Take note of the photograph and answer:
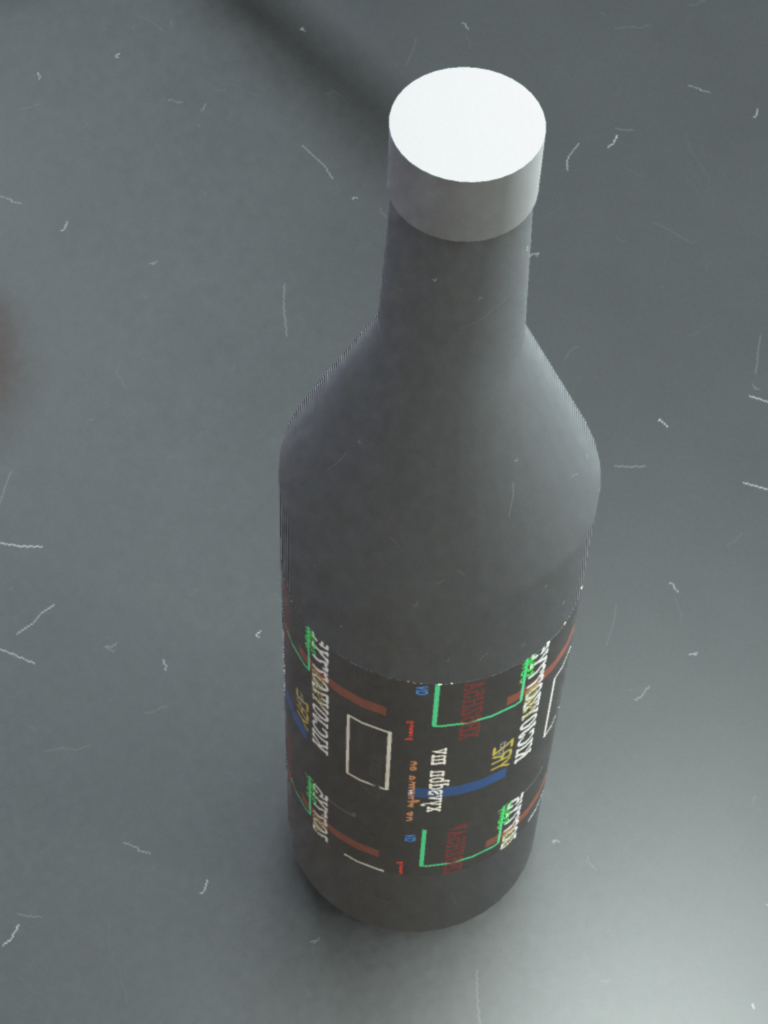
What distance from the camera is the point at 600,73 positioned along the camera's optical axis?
0.843 metres

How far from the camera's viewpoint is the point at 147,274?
2.563 feet

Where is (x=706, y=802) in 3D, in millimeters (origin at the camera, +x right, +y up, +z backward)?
(100, -90, -669)

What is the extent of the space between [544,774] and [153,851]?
0.127 m

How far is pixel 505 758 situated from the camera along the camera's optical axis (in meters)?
0.563

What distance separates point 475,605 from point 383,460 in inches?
1.67

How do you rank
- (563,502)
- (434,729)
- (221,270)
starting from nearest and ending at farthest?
(563,502)
(434,729)
(221,270)

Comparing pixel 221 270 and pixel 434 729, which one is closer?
pixel 434 729

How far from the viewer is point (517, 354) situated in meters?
0.461

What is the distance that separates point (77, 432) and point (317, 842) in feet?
0.628

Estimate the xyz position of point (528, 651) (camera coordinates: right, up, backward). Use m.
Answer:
(0.035, -0.034, -0.520)

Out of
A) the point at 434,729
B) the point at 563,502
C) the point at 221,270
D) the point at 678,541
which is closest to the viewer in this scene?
the point at 563,502

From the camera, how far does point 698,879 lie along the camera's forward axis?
654 millimetres

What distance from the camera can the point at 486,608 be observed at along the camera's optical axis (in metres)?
0.492

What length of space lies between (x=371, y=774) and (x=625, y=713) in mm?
146

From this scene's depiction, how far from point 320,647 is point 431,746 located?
0.137 ft

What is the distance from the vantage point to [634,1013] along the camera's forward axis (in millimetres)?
630

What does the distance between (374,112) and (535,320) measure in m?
0.116

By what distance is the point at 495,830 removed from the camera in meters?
0.599

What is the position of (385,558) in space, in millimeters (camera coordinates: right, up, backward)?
(0, -10, -484)

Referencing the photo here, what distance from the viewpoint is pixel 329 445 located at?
0.484 metres

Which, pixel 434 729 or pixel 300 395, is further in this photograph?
pixel 300 395
